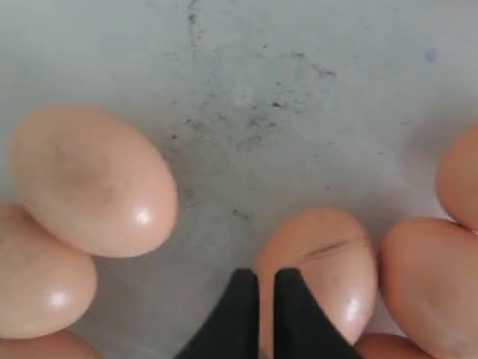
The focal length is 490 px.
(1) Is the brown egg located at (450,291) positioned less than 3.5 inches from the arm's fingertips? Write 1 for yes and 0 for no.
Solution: 1
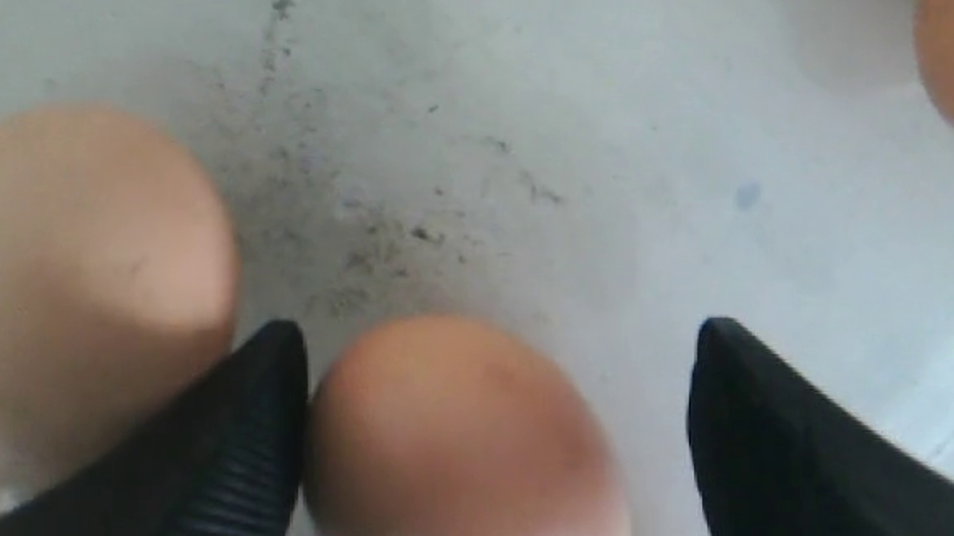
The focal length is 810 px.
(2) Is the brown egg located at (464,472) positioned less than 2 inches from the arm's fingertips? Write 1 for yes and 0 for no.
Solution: 1
